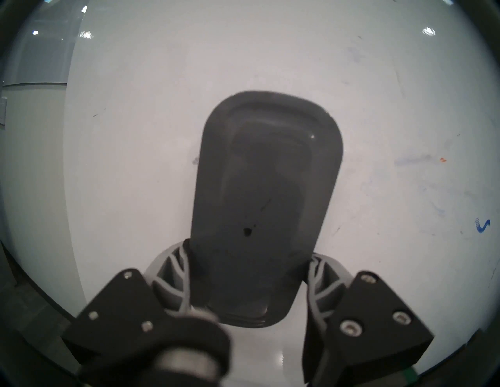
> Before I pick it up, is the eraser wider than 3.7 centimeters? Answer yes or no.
Yes.
